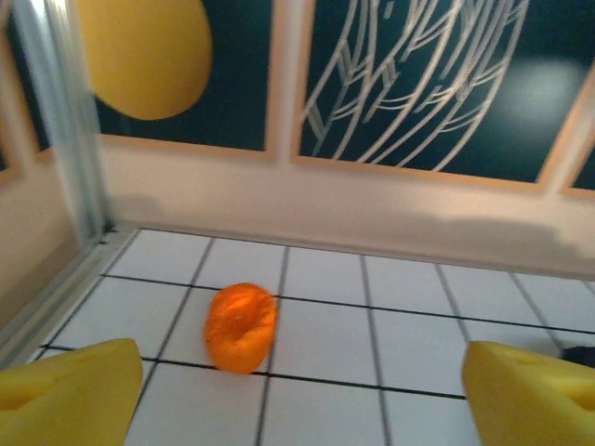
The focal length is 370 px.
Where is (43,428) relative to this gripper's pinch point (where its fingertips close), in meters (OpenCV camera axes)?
(-0.041, -0.002, -0.036)

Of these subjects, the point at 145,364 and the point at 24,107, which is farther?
the point at 24,107

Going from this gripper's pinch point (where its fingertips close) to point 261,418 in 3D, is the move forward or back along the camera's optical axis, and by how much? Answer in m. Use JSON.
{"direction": "forward", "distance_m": 0.195}

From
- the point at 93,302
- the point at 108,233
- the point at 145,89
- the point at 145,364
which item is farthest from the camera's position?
the point at 108,233

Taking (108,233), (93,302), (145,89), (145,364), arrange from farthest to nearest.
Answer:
(108,233) → (145,89) → (93,302) → (145,364)

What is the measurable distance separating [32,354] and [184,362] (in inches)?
5.18

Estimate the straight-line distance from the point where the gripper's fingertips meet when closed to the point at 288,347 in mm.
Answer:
269

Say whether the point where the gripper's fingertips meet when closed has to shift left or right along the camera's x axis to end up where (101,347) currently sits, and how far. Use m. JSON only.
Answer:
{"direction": "left", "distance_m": 0.046}

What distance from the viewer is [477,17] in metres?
0.38

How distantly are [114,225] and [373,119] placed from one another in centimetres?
38.5

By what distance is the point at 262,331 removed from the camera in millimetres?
308

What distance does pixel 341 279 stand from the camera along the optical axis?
1.457 feet

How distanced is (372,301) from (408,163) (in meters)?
0.18

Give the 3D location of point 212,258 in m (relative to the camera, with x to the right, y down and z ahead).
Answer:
(-0.103, 0.042, 0.454)

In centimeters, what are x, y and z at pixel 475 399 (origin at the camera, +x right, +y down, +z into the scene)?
(4.2, 4.1, 8.6)

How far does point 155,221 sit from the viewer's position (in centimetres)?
52.7

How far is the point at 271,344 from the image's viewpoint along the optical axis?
35.3 cm

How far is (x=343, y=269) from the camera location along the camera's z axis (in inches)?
18.13

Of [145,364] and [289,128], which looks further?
[289,128]

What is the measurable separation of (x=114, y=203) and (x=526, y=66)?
1.782 ft

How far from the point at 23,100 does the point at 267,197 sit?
0.951ft

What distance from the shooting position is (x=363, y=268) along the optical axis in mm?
466

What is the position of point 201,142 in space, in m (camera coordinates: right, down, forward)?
(-0.120, -0.105, 0.468)

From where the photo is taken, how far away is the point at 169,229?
0.52m

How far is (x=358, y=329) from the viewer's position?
1.244 ft

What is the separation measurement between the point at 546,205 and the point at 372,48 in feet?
1.00

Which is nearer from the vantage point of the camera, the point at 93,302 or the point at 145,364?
the point at 145,364
